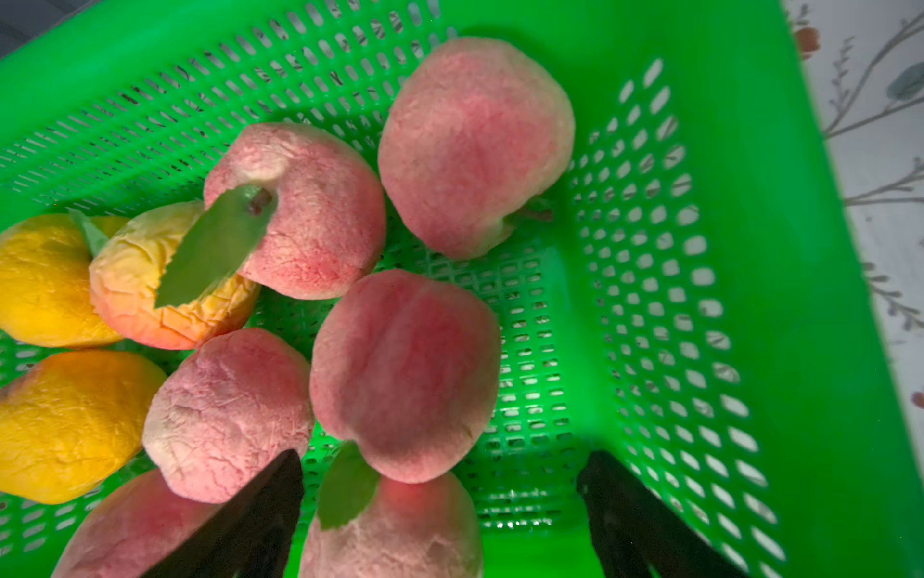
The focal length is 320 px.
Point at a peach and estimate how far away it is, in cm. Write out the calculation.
Location: (412, 402)
Endpoints: (327, 317), (487, 424)
Size in the image = √((487 - 327)² + (424 - 317)²) = 192 px
Actual size ≈ 6.4 cm
Depth = focal length × actual size / size in the image = 320 × 6.4 / 192 = 10.7 cm
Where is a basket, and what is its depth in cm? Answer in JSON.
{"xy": [694, 350], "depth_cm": 9.8}
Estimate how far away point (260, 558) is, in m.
0.08
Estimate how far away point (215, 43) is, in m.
0.11
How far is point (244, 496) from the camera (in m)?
0.07
